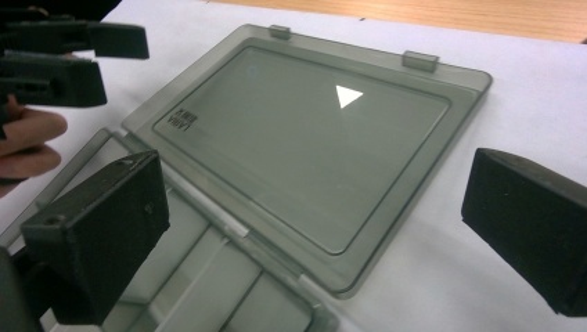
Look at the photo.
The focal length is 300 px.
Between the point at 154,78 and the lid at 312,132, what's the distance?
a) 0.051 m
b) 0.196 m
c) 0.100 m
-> b
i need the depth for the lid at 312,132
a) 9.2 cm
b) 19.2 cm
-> b
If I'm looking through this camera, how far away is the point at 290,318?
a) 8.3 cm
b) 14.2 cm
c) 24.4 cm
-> b
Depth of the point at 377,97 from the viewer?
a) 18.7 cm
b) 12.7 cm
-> a
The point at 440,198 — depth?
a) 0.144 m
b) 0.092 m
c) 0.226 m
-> a
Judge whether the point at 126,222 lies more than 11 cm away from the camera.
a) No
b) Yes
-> a
